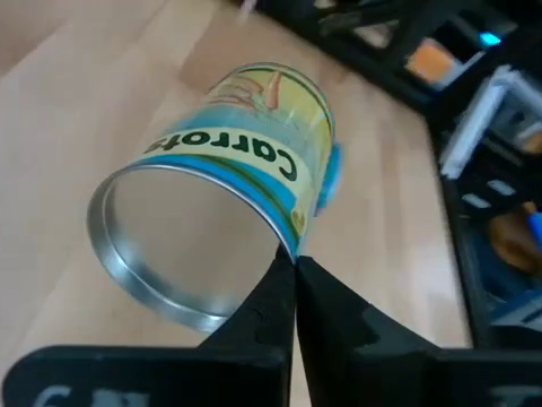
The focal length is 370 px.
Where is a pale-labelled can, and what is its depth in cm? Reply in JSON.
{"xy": [198, 210], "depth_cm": 13.2}
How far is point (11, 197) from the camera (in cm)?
20.3
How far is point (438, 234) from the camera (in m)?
0.392
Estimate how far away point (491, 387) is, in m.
0.036
